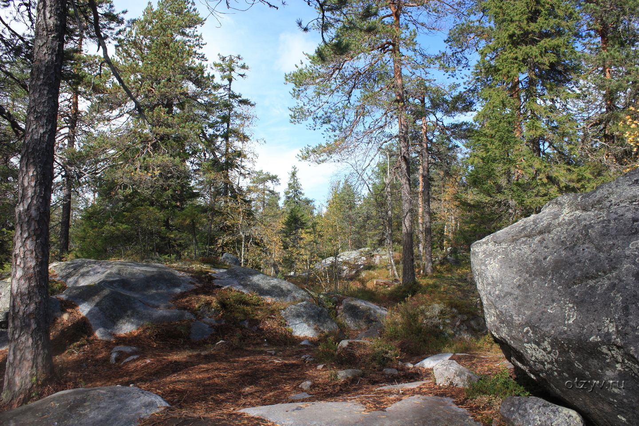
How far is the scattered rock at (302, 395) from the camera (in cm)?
402.7
